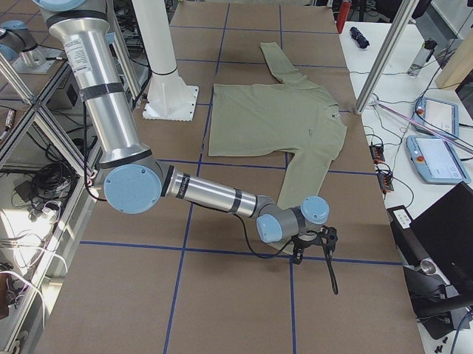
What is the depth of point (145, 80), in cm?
136.3
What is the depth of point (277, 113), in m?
1.443
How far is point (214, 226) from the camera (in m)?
1.075
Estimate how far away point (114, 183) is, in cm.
57.5
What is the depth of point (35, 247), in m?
1.749
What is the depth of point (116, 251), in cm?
101.6
